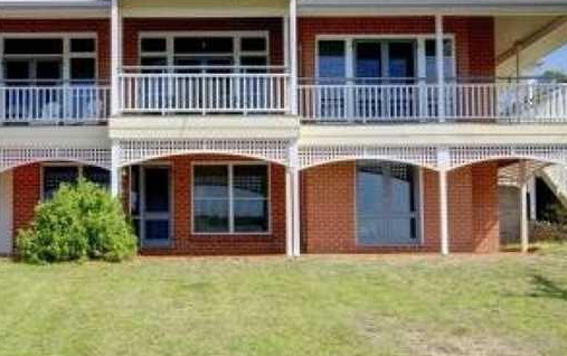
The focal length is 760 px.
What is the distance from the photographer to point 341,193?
17249mm

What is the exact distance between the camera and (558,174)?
821 inches

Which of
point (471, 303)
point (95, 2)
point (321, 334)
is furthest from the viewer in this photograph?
point (95, 2)

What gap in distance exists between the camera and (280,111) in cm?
1555

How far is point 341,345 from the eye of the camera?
8160 mm

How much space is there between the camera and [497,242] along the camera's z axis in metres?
17.9

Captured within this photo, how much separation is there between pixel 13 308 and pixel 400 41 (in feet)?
37.1

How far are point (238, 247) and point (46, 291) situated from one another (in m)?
6.80

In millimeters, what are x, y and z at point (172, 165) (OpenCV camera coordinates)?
(-2495, -290, 17042)

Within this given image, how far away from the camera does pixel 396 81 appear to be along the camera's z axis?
17561 mm

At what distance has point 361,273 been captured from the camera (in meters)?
13.0

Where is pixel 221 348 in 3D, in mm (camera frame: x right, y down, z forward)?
(-637, 1761, 7879)

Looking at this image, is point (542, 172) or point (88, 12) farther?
point (542, 172)

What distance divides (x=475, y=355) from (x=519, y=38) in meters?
13.0

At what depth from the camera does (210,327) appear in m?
8.79

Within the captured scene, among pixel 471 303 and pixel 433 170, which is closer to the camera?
pixel 471 303

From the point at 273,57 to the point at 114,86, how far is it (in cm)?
413

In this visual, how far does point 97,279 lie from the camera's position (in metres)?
11.8

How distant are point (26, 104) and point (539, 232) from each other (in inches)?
583

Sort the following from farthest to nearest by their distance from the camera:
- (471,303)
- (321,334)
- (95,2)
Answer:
(95,2) → (471,303) → (321,334)

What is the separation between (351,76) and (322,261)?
4.91 metres

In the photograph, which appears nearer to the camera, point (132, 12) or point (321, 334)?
point (321, 334)

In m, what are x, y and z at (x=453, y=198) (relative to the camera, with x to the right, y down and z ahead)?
(3.79, 0.46, 17.55)
